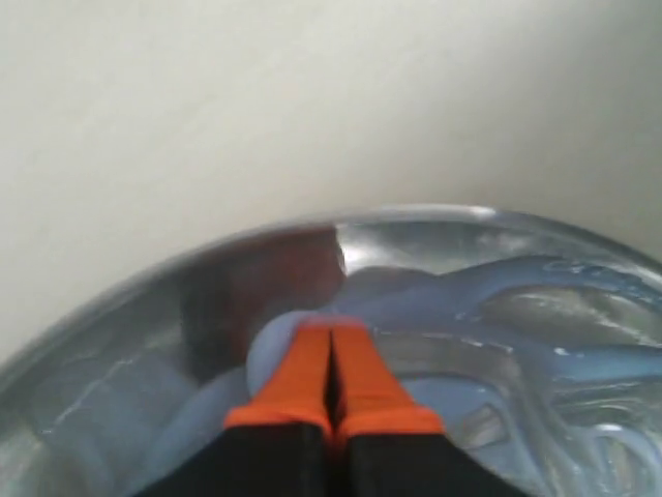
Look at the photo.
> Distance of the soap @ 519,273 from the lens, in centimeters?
~13.0cm
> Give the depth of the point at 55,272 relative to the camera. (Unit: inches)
~4.5in
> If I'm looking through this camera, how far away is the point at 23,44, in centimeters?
~10.5cm
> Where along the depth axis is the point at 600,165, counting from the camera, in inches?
~5.2in
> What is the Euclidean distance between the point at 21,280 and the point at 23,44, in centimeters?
~5.0cm
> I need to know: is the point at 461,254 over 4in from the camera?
yes
